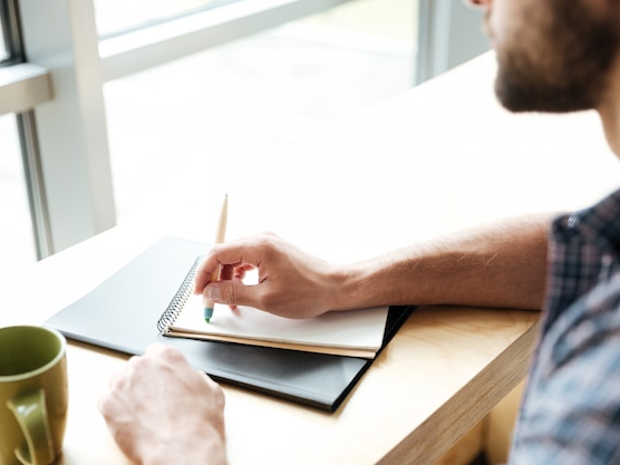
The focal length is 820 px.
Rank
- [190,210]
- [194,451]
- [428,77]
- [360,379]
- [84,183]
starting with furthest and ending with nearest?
[428,77] > [84,183] > [190,210] > [360,379] > [194,451]

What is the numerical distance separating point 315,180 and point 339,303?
1.20 feet

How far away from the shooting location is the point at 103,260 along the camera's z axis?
3.33ft

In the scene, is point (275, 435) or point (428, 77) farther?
point (428, 77)

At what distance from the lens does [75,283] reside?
3.16 ft

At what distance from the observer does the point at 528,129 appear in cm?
141

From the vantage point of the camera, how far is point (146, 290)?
938 mm

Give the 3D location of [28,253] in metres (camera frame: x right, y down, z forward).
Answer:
(-0.58, 0.04, 1.67)

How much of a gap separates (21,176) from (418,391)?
3.44 feet

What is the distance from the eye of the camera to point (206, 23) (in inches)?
65.2

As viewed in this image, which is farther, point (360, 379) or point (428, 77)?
point (428, 77)

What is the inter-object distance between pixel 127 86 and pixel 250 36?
1557 millimetres

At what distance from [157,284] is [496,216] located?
464 millimetres

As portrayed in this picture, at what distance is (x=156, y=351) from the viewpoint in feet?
2.56

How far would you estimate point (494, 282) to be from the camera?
923 mm

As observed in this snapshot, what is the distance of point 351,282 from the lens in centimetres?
90

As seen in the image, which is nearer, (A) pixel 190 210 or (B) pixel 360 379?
(B) pixel 360 379

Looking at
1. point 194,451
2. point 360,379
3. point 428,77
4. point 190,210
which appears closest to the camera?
point 194,451

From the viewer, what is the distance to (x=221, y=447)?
0.69m

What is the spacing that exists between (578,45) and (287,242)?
1.28ft

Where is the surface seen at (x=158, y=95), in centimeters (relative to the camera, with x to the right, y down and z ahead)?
(-60, -54, 322)

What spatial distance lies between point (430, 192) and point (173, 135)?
2.06 m

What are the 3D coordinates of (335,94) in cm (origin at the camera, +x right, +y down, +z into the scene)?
(12, -68, 399)
